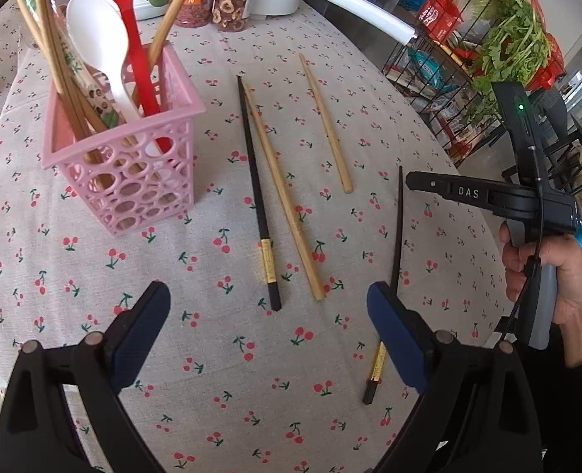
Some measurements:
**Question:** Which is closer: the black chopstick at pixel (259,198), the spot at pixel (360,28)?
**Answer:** The black chopstick at pixel (259,198)

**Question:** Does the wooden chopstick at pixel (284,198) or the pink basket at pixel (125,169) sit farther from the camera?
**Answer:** The wooden chopstick

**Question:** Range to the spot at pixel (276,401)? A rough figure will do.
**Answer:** 15 cm

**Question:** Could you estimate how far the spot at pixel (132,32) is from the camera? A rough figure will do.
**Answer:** 8 cm

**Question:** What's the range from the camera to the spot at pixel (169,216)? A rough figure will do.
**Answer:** 17 cm

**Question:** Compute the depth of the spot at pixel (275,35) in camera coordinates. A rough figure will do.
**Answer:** 31 cm

